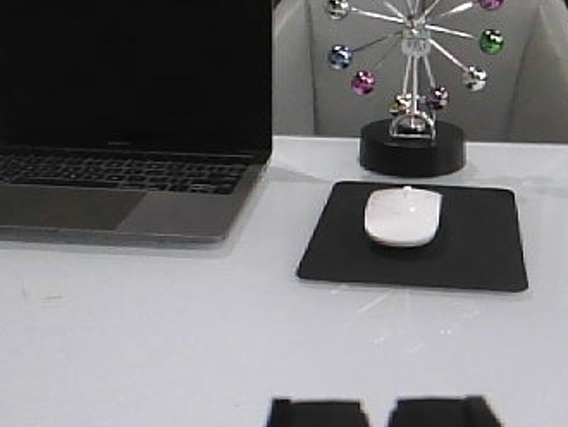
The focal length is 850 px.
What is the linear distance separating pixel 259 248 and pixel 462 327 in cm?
18.3

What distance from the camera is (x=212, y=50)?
32.22 inches

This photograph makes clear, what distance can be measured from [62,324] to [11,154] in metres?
0.339

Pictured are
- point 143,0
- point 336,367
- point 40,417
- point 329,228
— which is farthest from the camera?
point 143,0

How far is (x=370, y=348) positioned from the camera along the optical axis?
1.666 feet

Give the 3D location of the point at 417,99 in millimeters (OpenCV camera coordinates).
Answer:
(129, -111, 813)

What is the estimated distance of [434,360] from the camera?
1.618 ft

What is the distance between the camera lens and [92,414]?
17.96 inches

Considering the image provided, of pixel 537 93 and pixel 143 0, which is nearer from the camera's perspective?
pixel 143 0

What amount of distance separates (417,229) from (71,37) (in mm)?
410

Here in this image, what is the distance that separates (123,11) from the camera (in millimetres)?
825

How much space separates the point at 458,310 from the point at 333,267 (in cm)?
10.2

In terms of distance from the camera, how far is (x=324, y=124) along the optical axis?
1.074 meters

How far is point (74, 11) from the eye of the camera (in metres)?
0.832

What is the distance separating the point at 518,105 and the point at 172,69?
16.37 inches

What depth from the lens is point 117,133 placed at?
2.794 ft

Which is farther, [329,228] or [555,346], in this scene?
[329,228]

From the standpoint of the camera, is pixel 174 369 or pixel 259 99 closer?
pixel 174 369

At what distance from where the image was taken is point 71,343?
526mm

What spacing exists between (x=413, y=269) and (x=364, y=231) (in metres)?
0.076

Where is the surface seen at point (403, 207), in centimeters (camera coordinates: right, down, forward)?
(9.3, -0.5, 65.3)

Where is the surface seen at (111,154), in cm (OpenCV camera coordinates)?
(-16.5, -5.7, 83.9)

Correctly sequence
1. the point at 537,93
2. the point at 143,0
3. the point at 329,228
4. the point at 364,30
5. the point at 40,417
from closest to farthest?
the point at 40,417 → the point at 329,228 → the point at 143,0 → the point at 537,93 → the point at 364,30
